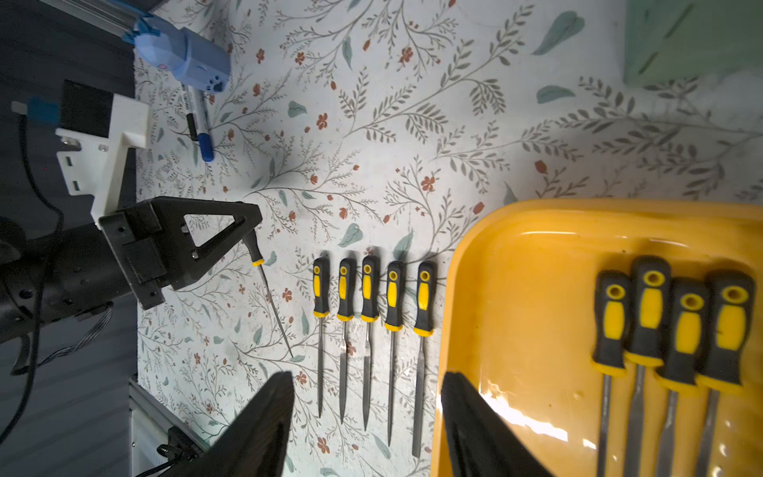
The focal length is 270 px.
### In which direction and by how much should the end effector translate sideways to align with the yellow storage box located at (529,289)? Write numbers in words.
Right: twelve centimetres

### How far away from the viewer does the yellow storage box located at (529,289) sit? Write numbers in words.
Twenty centimetres

